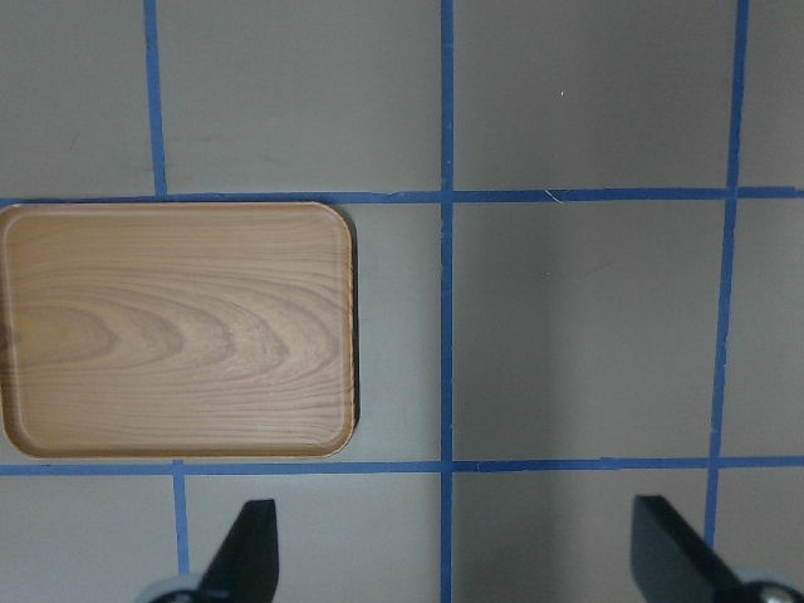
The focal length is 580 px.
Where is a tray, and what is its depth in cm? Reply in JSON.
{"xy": [173, 329], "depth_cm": 50.8}
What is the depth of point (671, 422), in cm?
52.2
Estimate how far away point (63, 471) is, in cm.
52.6
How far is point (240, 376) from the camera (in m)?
0.514
